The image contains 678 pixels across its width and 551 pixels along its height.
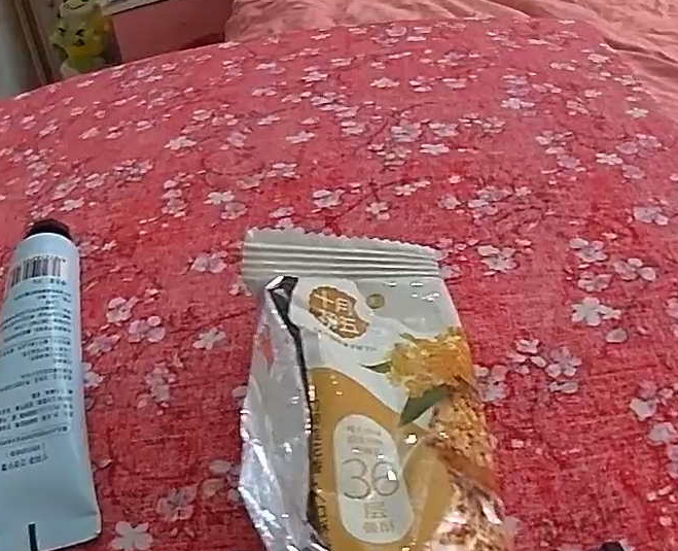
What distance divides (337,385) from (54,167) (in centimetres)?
23.2

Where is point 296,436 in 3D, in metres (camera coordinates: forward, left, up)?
(0.098, 0.007, -0.025)

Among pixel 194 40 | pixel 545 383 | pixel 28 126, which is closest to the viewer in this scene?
pixel 545 383

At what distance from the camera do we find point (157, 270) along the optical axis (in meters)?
0.202

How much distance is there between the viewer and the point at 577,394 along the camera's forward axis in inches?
5.65

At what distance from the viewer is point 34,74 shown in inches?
81.48

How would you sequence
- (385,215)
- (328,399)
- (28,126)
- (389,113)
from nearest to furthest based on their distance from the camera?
(328,399)
(385,215)
(389,113)
(28,126)

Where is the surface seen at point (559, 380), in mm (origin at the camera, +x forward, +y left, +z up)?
(148, -54, -25)

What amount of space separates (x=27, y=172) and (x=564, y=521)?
277 millimetres

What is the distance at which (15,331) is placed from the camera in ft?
0.540

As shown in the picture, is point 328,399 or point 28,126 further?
point 28,126

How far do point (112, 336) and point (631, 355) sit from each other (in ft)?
0.480

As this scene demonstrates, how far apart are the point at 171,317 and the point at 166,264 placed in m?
0.027

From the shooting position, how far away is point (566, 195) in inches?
8.12

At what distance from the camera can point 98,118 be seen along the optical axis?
312mm

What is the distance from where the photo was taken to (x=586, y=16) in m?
1.114

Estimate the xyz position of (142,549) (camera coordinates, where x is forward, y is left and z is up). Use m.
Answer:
(0.128, 0.046, -0.058)

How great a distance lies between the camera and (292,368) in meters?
0.105

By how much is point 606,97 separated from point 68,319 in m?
0.236

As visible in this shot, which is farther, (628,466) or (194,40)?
(194,40)

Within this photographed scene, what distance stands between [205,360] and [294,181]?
8.6 centimetres

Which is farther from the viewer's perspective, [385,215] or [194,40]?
[194,40]

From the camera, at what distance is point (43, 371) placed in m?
0.155
